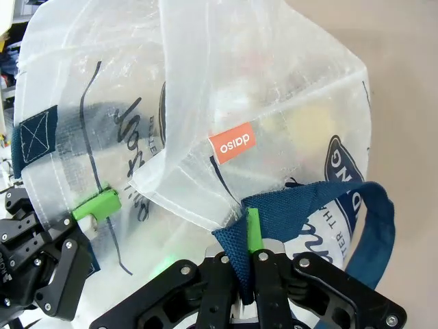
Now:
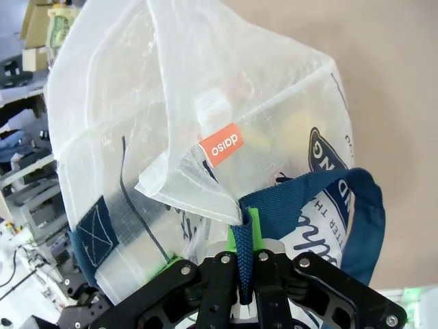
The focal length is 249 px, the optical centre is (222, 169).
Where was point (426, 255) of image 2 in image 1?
[397, 301]
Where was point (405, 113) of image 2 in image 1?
[427, 152]
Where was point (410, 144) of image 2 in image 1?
[422, 185]
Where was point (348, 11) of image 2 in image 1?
[403, 30]
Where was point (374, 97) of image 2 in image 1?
[402, 124]
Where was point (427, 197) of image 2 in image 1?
[420, 244]
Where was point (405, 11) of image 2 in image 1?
out of view
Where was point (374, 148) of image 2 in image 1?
[385, 175]
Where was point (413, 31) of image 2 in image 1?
out of view
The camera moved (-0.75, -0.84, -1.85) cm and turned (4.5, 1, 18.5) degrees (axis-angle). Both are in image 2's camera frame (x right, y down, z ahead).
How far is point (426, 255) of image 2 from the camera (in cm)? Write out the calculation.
Match in image 1: (397, 301)
Lens distortion: too large to triangulate
Estimated depth ≈ 30.8 cm
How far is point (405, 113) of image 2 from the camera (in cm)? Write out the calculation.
Match in image 1: (427, 152)
Lens distortion: too large to triangulate
Estimated depth ≈ 27.0 cm
